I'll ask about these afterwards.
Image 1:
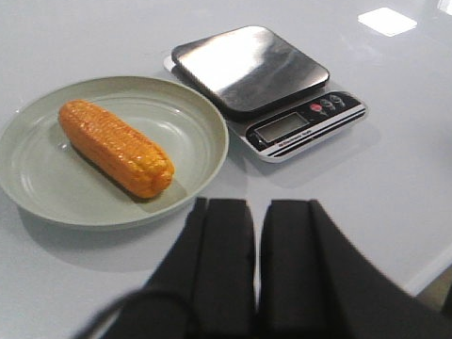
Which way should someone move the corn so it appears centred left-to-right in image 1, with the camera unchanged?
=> right
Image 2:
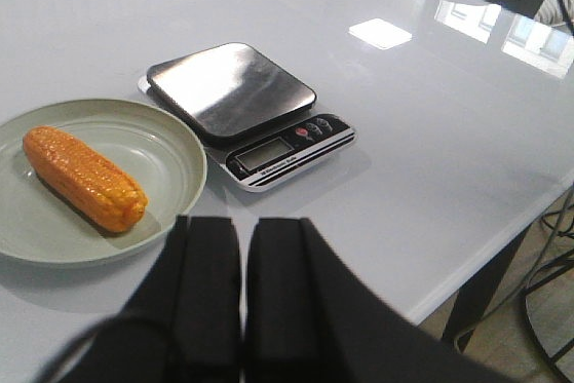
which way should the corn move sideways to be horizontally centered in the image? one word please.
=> right
